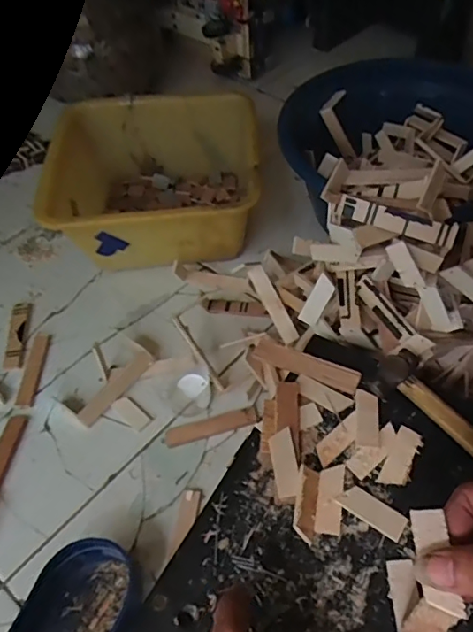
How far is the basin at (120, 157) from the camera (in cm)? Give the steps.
Opposite edges: (37, 186), (260, 186)
Physical size ~ 30.9 cm
Size in the image = 260 - 37 = 223 px
Focal length ~ 530 px
Distance = focal length * physical size / size in the image = 530 * 30.9 / 223 = 73.4 cm
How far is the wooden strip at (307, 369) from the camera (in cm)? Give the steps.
Opposite edges: (254, 345), (358, 386)
Physical size ~ 9.8 cm
Size in the image = sqrt((358 - 254)**2 + (386 - 345)**2) = 112 px
Distance = focal length * physical size / size in the image = 530 * 9.8 / 112 = 46.4 cm
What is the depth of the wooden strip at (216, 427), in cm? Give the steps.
Opposite edges: (164, 439), (256, 414)
Physical size ~ 10.4 cm
Size in the image = sqrt((256 - 164)**2 + (439 - 414)**2) = 95 px
Distance = focal length * physical size / size in the image = 530 * 10.4 / 95 = 58.0 cm
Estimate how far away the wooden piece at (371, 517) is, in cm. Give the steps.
Opposite edges: (343, 492), (403, 532)
Physical size ~ 5.4 cm
Size in the image = sqrt((403 - 343)**2 + (532 - 492)**2) = 72 px
Distance = focal length * physical size / size in the image = 530 * 5.4 / 72 = 39.8 cm
